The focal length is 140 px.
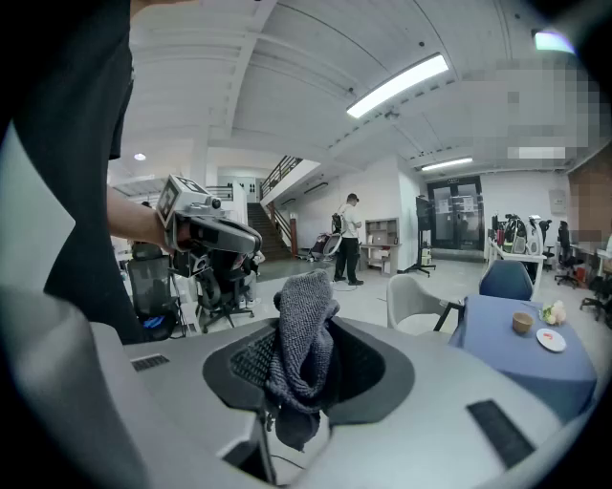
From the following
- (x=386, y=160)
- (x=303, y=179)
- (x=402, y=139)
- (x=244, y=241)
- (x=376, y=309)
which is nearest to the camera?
(x=244, y=241)

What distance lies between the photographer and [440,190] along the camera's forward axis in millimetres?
3911

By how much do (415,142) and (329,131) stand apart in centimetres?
196.0

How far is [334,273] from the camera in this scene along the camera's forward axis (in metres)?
3.240

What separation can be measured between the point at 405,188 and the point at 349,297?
2.977 metres

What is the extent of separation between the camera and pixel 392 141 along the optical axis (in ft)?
8.039

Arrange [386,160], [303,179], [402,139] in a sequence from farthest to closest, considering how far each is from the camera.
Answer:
[303,179], [386,160], [402,139]

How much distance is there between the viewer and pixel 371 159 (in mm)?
3224

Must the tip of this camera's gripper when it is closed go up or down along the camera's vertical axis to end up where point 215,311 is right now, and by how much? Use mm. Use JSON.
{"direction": "down", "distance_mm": 866}

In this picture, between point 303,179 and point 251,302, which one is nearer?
point 251,302

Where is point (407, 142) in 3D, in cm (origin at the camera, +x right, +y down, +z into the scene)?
(212.6, -227.4, 240.5)

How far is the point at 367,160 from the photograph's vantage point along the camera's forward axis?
10.968 feet

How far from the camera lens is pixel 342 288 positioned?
8.816 feet

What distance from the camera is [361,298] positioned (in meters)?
2.239

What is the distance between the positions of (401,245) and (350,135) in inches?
102.35

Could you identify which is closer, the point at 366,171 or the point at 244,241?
the point at 244,241

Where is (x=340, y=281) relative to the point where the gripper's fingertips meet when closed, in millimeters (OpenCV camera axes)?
(683, 715, 3018)

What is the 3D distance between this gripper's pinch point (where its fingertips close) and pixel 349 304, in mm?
2253

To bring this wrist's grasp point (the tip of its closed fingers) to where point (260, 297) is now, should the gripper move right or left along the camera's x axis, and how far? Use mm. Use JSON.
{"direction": "left", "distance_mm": 878}

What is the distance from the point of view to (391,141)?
8.069ft

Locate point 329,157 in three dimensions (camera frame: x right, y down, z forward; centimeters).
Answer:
(42.1, -198.2, 289.0)

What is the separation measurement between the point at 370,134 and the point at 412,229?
101.11 inches

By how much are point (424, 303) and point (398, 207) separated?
9.581 ft

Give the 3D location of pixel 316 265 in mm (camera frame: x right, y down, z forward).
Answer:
(140, 452, 3527)

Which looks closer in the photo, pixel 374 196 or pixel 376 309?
pixel 376 309

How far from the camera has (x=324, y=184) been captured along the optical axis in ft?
14.017

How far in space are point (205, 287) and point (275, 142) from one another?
8.475 ft
